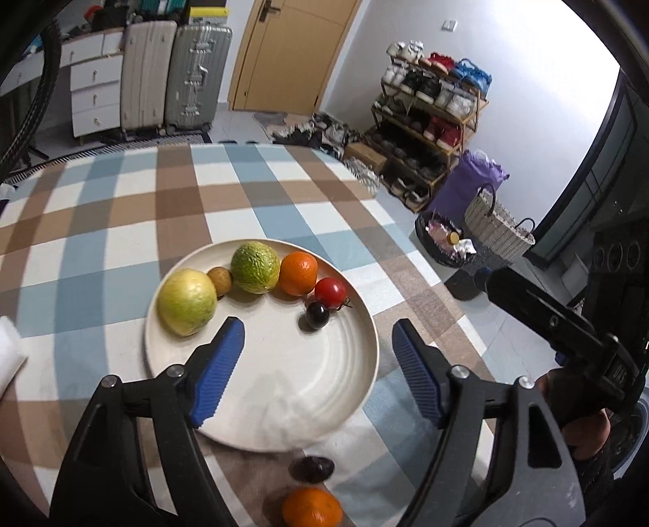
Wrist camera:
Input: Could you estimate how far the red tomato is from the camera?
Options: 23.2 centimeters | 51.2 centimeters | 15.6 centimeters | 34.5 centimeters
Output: 23.2 centimeters
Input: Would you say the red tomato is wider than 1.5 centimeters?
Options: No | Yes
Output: Yes
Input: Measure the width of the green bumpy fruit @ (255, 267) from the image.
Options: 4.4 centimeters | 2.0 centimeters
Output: 4.4 centimeters
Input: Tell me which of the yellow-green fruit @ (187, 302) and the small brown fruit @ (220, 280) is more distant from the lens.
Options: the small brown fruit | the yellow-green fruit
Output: the small brown fruit
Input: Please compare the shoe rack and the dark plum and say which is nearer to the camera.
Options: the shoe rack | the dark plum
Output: the dark plum
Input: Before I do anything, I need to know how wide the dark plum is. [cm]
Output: 2.3 centimeters
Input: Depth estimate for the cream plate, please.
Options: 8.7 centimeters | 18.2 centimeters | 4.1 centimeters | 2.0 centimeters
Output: 18.2 centimeters
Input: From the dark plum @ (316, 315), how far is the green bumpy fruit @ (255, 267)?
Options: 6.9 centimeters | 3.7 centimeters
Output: 6.9 centimeters
